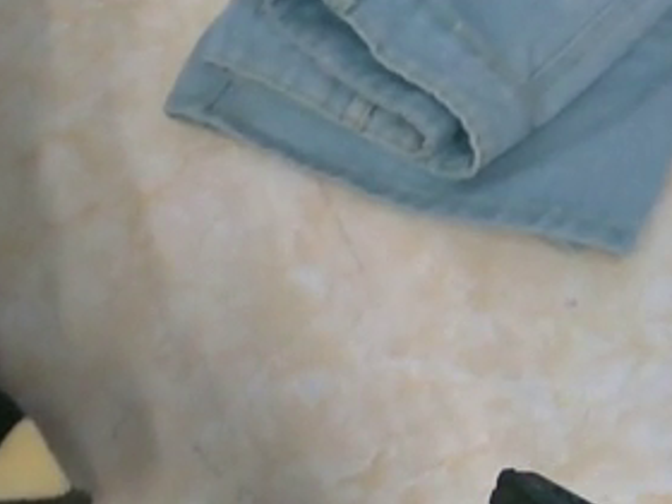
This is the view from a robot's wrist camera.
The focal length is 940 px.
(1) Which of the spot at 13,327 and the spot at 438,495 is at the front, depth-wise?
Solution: the spot at 438,495
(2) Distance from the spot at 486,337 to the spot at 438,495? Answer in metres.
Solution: 0.082 m
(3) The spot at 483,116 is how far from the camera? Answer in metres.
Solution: 0.465 m
